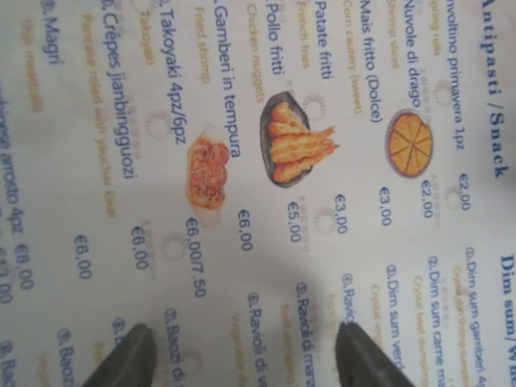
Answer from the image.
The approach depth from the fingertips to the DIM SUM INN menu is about 2.1 centimetres.
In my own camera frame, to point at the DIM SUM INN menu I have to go up.
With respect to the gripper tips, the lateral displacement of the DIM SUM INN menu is 0.2 centimetres to the right.
